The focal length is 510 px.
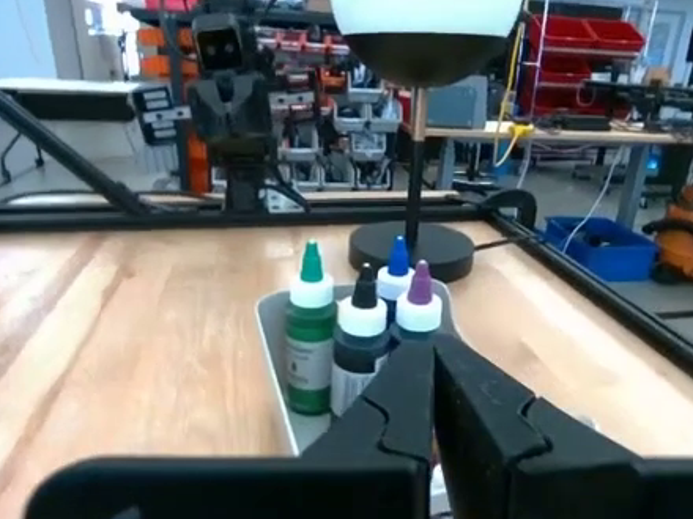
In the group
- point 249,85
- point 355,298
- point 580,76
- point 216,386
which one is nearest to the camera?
point 355,298

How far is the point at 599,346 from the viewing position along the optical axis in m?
0.443

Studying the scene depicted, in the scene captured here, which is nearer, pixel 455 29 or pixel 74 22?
pixel 455 29

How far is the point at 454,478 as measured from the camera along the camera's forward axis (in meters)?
0.084

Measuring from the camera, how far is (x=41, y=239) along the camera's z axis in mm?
652

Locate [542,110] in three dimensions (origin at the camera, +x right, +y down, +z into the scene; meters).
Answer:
(1.570, -1.188, 3.966)

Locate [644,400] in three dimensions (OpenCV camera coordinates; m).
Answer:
(0.229, 0.108, 0.372)

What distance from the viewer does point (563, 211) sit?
3.323 m

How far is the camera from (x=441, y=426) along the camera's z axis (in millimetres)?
90

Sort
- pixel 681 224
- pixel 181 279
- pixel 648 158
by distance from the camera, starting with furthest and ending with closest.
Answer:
pixel 648 158 > pixel 681 224 > pixel 181 279

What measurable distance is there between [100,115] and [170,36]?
5.284ft

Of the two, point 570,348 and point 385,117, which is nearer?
point 570,348

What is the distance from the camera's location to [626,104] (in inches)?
146.44

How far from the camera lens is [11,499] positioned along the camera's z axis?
0.952 ft

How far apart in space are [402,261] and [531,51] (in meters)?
4.308

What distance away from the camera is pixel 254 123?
512 millimetres

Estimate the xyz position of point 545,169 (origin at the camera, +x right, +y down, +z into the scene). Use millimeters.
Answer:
(1790, -812, 4452)

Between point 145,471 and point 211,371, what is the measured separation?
1.266 ft

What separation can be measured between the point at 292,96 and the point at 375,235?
18.8 centimetres

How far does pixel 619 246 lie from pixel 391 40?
230.3 cm

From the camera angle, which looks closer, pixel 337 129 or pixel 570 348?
pixel 570 348

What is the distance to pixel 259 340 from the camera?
0.447 meters

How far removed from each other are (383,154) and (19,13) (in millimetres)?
3634
